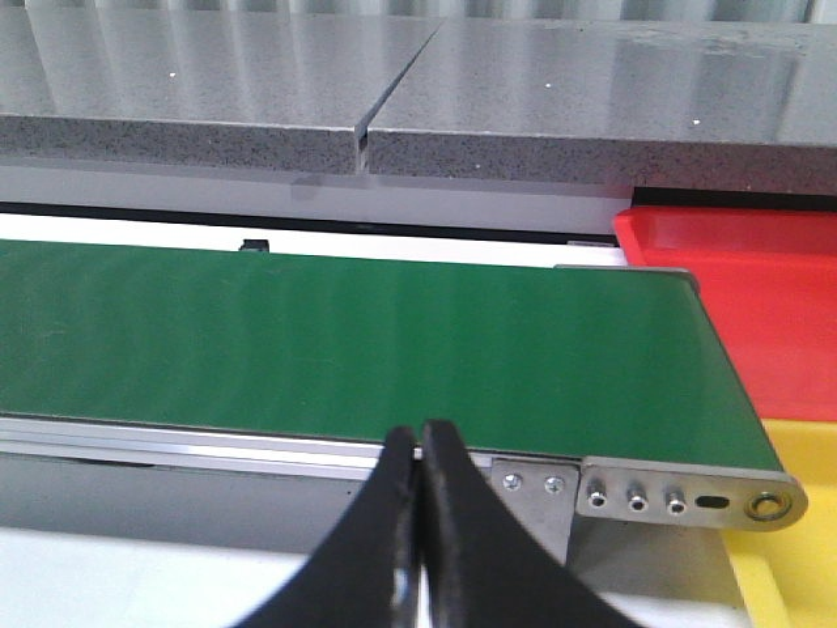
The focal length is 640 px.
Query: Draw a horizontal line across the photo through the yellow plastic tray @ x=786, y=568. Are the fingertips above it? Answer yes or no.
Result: Yes
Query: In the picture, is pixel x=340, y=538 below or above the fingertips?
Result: Below
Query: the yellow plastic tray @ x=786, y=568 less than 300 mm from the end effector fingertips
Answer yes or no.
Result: Yes
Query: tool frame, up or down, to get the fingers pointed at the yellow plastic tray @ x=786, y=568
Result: Down
